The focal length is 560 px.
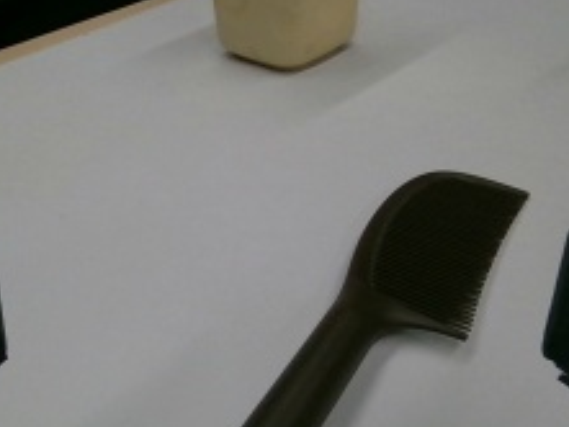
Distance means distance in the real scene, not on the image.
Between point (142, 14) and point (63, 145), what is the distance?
24.1cm

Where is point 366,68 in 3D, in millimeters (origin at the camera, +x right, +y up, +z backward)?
(55, 98, -393)

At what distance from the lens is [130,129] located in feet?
1.090

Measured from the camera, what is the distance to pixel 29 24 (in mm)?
1253

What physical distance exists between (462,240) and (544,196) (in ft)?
0.189

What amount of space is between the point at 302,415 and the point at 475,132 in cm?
21.0

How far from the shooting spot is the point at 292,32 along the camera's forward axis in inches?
14.52

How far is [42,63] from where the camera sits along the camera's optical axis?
42.8 centimetres

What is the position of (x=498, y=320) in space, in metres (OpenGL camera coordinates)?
(0.076, -0.039, -0.205)

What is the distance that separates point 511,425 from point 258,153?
18.6 centimetres

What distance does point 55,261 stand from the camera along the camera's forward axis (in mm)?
236

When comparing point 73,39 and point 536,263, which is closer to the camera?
point 536,263

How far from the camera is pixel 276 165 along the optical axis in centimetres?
29.5

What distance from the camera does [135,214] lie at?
0.862ft

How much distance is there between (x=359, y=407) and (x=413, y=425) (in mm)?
17

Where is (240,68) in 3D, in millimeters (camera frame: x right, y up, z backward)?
(-32, 103, -402)

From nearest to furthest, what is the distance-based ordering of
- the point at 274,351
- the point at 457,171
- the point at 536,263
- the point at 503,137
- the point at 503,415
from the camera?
1. the point at 503,415
2. the point at 274,351
3. the point at 536,263
4. the point at 457,171
5. the point at 503,137

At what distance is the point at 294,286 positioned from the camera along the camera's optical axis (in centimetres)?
22.1

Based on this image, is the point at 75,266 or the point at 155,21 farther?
the point at 155,21

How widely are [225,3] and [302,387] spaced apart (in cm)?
30.2

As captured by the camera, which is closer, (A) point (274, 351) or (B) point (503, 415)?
(B) point (503, 415)

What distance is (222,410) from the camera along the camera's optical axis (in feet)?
0.575

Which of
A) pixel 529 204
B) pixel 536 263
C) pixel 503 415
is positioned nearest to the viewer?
pixel 503 415
